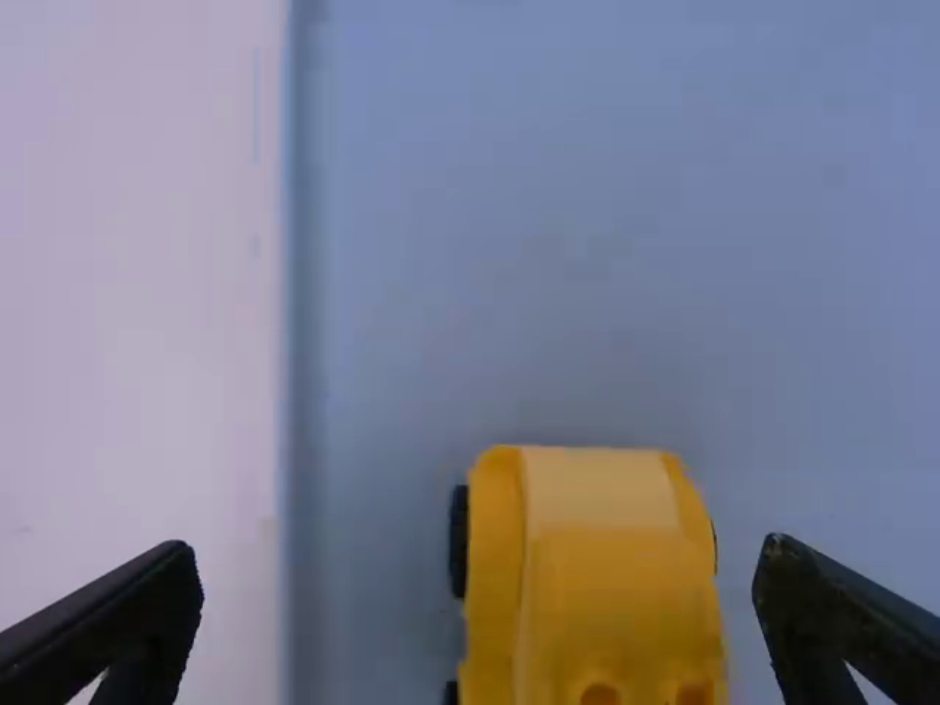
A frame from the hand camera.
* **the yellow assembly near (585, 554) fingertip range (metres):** 0.02
